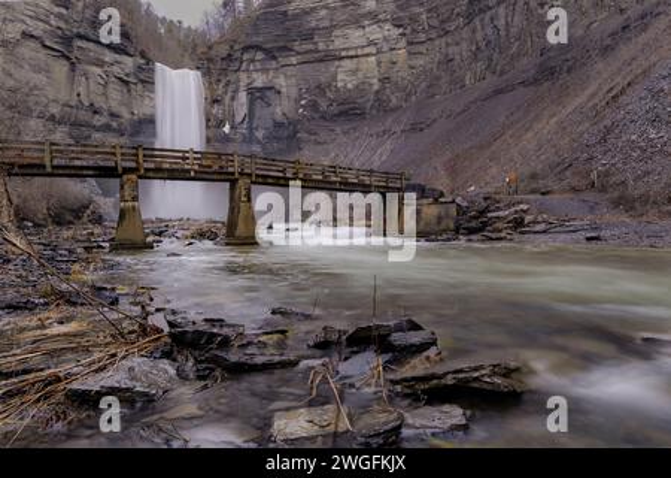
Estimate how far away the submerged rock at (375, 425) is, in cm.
306.4
